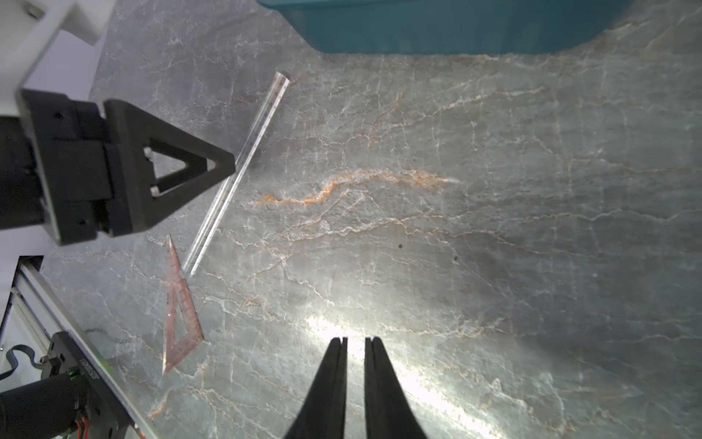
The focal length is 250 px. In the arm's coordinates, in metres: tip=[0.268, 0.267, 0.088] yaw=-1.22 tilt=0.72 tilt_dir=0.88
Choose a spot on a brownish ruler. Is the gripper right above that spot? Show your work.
Brownish ruler: at (176, 349)
Where the gripper would land: (399, 312)
Error right in the picture ≈ -0.228 m
Error up in the picture ≈ -0.056 m
Picture right, in the arm's axes = (cos(yaw), sin(yaw)) = (cos(-1.22), sin(-1.22)) = (0.344, -0.939)
Picture up, in the arm's axes = (-sin(yaw), cos(yaw)) = (0.939, 0.344)
Move = error right × picture right + error up × picture up = -0.228 × (0.344, -0.939) + (-0.056) × (0.939, 0.344) = (-0.131, 0.195) m
Goal = tip + move = (0.268, 0.267) + (-0.131, 0.195) = (0.137, 0.462) m
Length of the move = √((-0.131)² + 0.195²) = 0.235 m
Lined up (within 0.02 m)? 0.235 ≥ 0.02, so no
